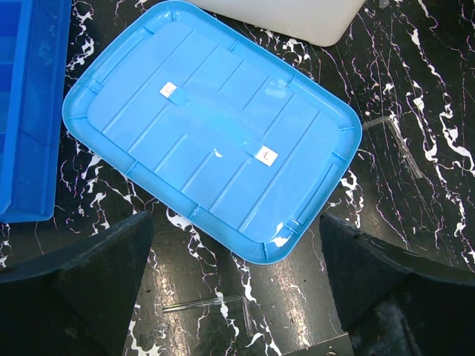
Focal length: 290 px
| the blue tray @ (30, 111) offset from fingertips along pointing direction | 17.4 cm. |
| lateral correction for the blue tray | Left. |
| the blue lid L/R of the gripper | Left. |
| TCP approach distance the blue lid | 19.1 cm. |
| the white tub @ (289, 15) side-to-side offset from the gripper axis | Right by 6.6 cm. |
| jaw tips to the white tub forward along the approach axis | 32.3 cm. |
